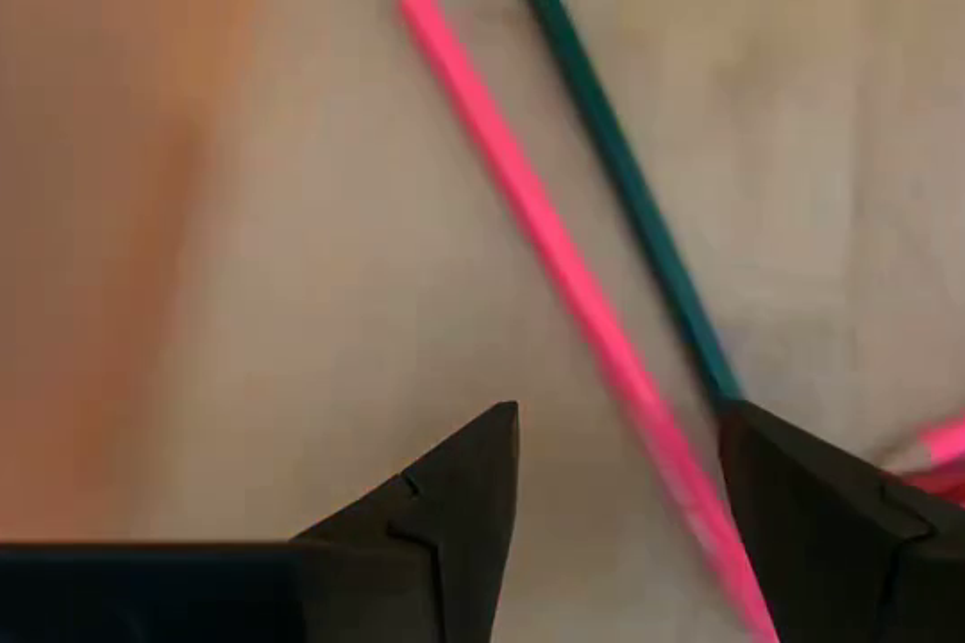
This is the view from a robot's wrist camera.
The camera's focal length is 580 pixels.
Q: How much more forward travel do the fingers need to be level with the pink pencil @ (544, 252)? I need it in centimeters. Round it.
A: I'd say 2 centimeters.
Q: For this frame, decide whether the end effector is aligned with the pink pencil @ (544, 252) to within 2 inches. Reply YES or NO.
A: YES
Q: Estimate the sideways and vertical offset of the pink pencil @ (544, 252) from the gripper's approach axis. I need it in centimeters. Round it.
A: Move the gripper 1 centimeter to the left and 3 centimeters up.
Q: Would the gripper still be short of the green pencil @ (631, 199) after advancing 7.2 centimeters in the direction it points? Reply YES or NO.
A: NO
